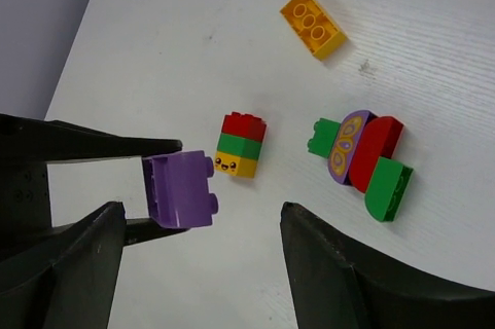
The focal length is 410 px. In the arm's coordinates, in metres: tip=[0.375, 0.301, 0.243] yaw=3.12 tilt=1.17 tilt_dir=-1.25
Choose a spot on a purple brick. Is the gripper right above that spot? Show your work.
Purple brick: at (181, 189)
Going straight down, the gripper lands at: (374, 222)
Offset right in the picture ~ -0.017 m
Offset up in the picture ~ 0.010 m
Picture right, in the arm's axes = (cos(yaw), sin(yaw)) = (cos(3.12), sin(3.12)) = (-1.000, 0.022)
Picture up, in the arm's axes = (-sin(yaw), cos(yaw)) = (-0.022, -1.000)
Move = offset right * picture right + offset up * picture up = -0.017 * (-1.000, 0.022) + 0.010 * (-0.022, -1.000) = (0.017, -0.010) m
Goal = tip + move = (0.375, 0.301) + (0.017, -0.010) = (0.392, 0.291) m
Distance to move = sqrt(0.017**2 + (-0.010)**2) = 0.01972 m
Lined up (within 0.02 m)? 0.01972 < 0.02, so yes
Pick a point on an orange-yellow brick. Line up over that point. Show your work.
Orange-yellow brick: at (313, 22)
Going straight down, the gripper lands at: (374, 222)
Offset right in the picture ~ -0.043 m
Offset up in the picture ~ 0.188 m
Picture right, in the arm's axes = (cos(yaw), sin(yaw)) = (cos(3.12), sin(3.12)) = (-1.000, 0.022)
Picture up, in the arm's axes = (-sin(yaw), cos(yaw)) = (-0.022, -1.000)
Move = offset right * picture right + offset up * picture up = -0.043 * (-1.000, 0.022) + 0.188 * (-0.022, -1.000) = (0.039, -0.189) m
Goal = tip + move = (0.375, 0.301) + (0.039, -0.189) = (0.414, 0.112) m
Distance to move = sqrt(0.039**2 + (-0.189)**2) = 0.193 m
Already lined up (within 0.02 m)? 0.193 >= 0.02, so no
